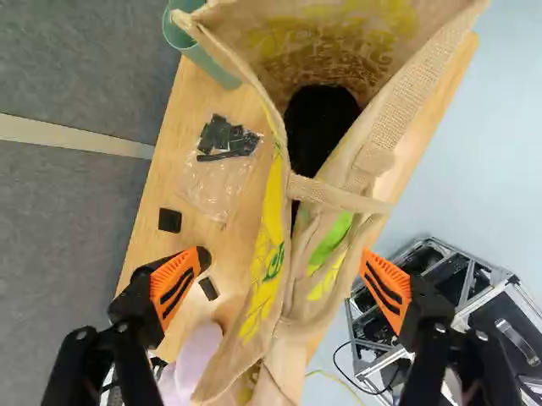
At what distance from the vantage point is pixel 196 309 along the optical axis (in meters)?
0.56

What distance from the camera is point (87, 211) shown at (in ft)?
1.60

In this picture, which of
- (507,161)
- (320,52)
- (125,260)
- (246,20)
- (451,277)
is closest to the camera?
(246,20)

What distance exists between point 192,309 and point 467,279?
0.82m

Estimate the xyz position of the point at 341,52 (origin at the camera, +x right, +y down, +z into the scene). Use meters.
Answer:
(0.077, -0.193, 0.245)

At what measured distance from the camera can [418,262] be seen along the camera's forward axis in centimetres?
91.5

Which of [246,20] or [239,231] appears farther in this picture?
[239,231]

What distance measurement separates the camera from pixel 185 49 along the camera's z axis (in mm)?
329

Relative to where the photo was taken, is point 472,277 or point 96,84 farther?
point 472,277

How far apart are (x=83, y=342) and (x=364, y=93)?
0.43m

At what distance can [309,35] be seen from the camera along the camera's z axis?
203 mm

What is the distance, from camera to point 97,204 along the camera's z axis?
0.50m

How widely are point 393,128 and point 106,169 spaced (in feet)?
1.96

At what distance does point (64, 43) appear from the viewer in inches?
13.00

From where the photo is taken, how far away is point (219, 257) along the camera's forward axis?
531 millimetres

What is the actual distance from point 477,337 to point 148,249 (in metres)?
0.67

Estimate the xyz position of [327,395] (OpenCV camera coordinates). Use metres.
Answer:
(0.308, 1.167, 1.272)
